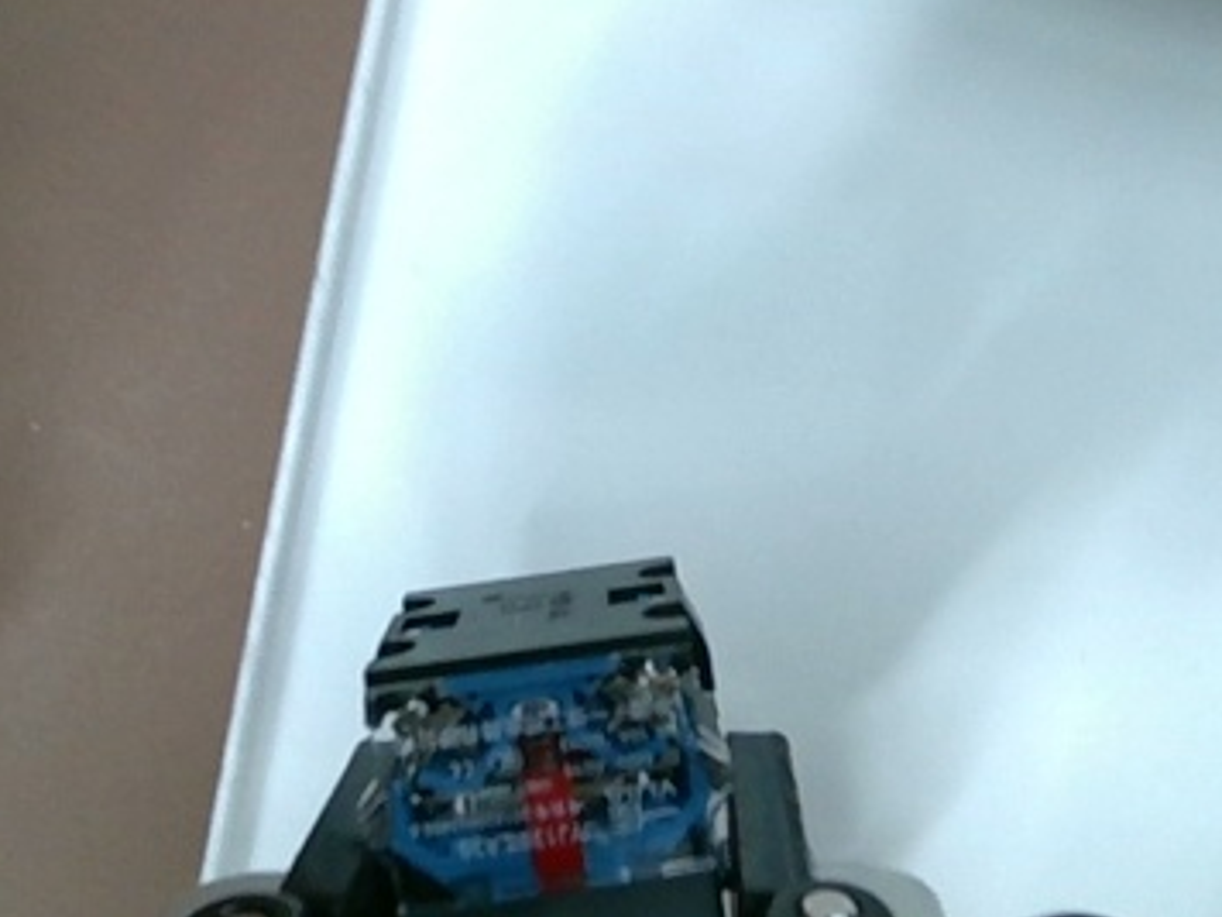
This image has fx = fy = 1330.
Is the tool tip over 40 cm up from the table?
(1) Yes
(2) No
(2)

